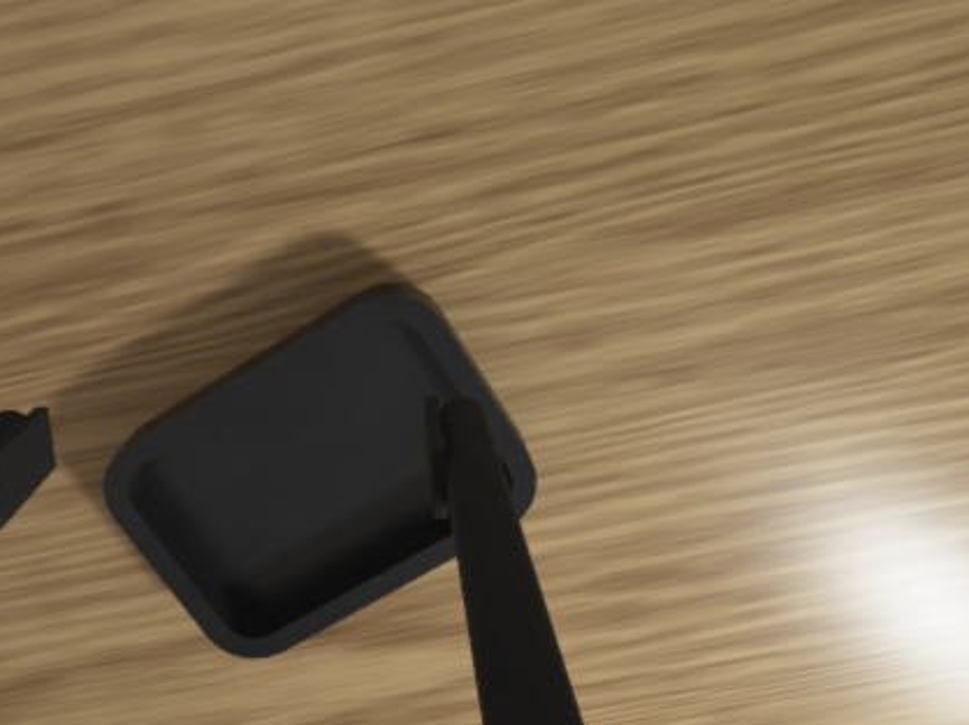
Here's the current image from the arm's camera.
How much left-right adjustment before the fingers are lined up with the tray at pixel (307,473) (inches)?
0.1 inches to the right
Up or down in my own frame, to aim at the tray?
Down
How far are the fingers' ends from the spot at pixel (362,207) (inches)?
3.8 inches
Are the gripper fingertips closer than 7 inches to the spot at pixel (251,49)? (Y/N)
Y
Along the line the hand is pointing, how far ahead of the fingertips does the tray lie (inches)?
3.4 inches
